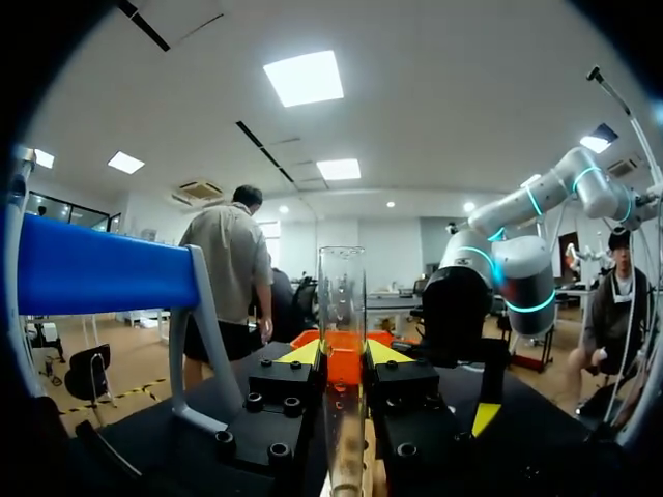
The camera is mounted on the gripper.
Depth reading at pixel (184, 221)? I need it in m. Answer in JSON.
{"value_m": 4.28}

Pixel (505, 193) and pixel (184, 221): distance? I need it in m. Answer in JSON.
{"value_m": 7.25}

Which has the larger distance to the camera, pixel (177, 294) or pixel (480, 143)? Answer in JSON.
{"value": "pixel (480, 143)"}

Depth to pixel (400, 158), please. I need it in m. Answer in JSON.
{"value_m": 2.87}

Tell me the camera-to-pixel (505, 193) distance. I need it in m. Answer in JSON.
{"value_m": 3.52}

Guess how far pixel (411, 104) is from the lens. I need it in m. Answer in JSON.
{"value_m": 1.73}

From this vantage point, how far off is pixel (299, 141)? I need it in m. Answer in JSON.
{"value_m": 2.42}

